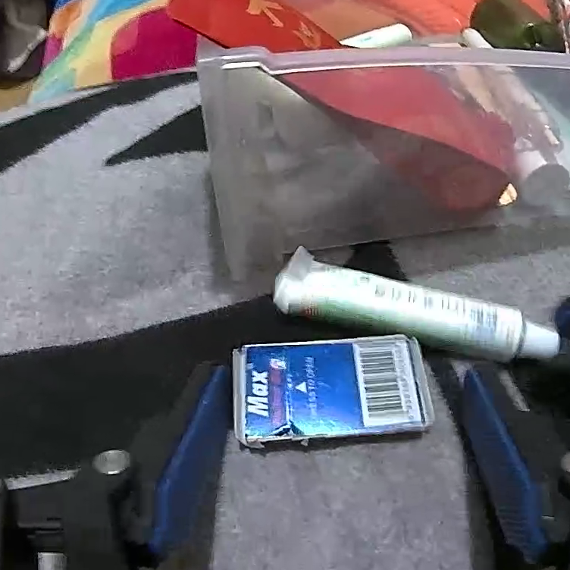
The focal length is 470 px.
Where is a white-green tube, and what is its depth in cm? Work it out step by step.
Location: (409, 311)
Endpoints: (276, 275), (556, 355)
Size in the image = √((556 - 276)² + (355 - 275)²) = 291 px
Physical size ≈ 8.8 cm
Distance = focal length · physical size / size in the image = 470 · 8.8 / 291 = 14.2 cm
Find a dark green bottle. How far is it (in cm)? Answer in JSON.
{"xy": [515, 18], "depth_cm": 22.6}
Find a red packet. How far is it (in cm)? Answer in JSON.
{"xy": [273, 7], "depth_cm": 12.5}
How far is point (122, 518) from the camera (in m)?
0.063
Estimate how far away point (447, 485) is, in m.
0.110
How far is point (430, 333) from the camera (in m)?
0.132
